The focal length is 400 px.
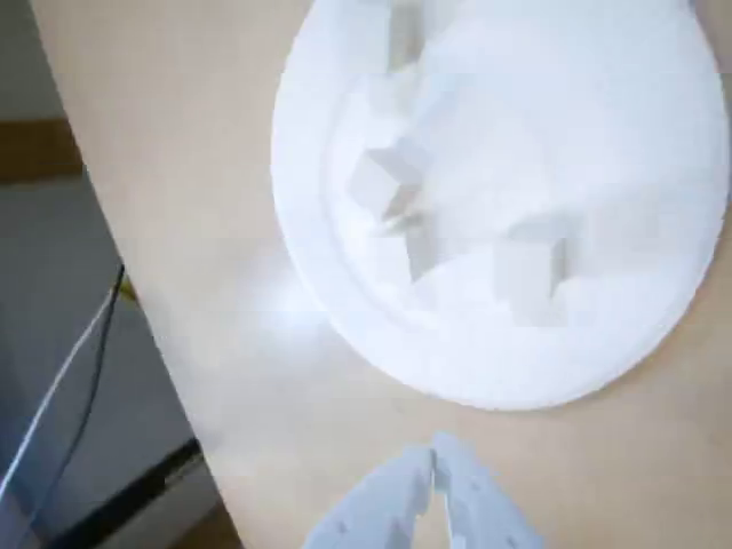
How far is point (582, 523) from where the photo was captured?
19.8 cm

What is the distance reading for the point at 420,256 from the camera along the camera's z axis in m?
0.193
